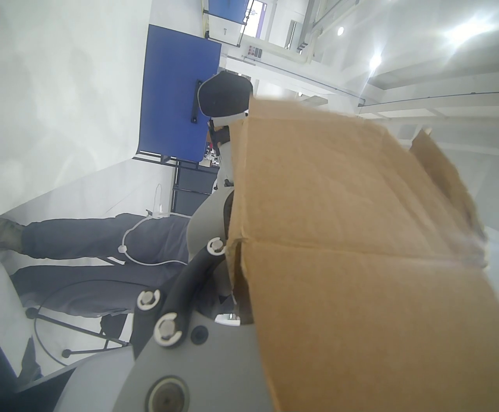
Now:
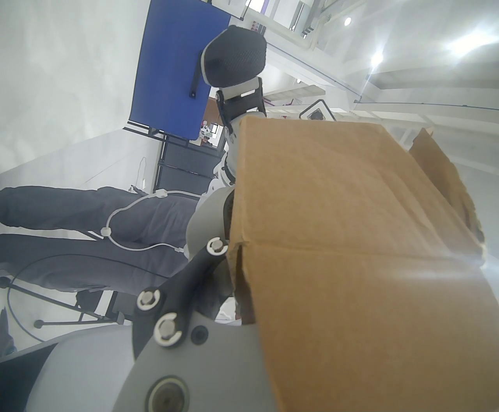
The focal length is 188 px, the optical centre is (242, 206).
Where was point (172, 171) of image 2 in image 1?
[186, 194]
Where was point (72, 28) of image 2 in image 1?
[75, 73]
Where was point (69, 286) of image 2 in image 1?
[92, 311]
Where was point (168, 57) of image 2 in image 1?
[168, 89]
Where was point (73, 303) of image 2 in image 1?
[98, 330]
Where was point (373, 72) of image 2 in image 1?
[373, 75]
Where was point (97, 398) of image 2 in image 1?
out of view
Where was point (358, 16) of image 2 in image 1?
[350, 24]
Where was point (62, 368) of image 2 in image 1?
[81, 388]
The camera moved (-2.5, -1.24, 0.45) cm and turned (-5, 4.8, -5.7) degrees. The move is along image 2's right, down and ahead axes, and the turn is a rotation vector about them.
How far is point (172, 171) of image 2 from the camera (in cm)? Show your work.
Same point in image 1: (186, 194)
Lens distortion: small
Corrected for the turn = (186, 194) rotated by (5, -4.8, 5.7) degrees = (170, 170)
Disparity in x = 170 - 172 = -2 px, too small to triangulate
Estimated depth ≈ 426.7 cm
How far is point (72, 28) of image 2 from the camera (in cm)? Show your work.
Same point in image 1: (75, 73)
Lens distortion: too large to triangulate
Estimated depth ≈ 20.3 cm
